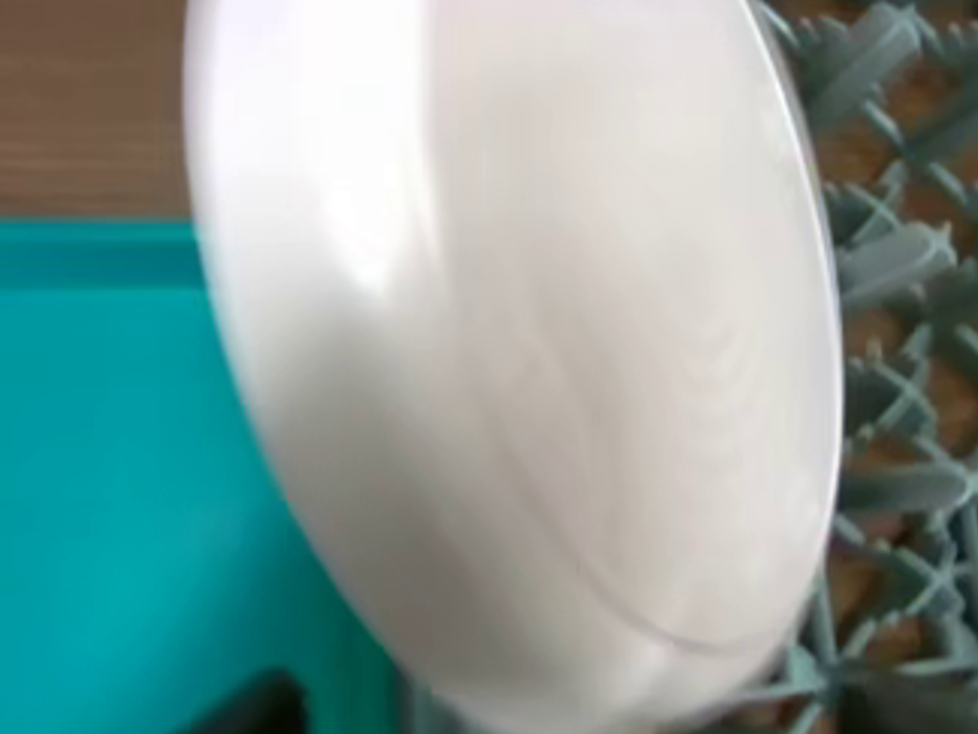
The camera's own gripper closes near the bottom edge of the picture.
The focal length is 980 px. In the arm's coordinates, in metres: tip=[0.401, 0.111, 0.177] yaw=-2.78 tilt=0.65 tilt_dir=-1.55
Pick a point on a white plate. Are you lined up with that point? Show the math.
White plate: pixel (517, 279)
Where the gripper would land if lowered vertically: (500, 674)
Error right in the image ≈ -0.002 m
Error up in the image ≈ 0.050 m
Image right, in the arm's axes = (cos(yaw), sin(yaw)) = (cos(-2.78), sin(-2.78)) = (-0.935, -0.354)
Image up, in the arm's axes = (-sin(yaw), cos(yaw)) = (0.354, -0.935)
Move = error right * image right + error up * image up = -0.002 * (-0.935, -0.354) + 0.050 * (0.354, -0.935) = (0.020, -0.046) m
New position = tip + move = (0.401, 0.111) + (0.020, -0.046) = (0.421, 0.065) m
Length of the move = sqrt(0.020^2 + (-0.046)^2) = 0.050 m
Lined up (within 0.02 m)? 0.050 >= 0.02, so no
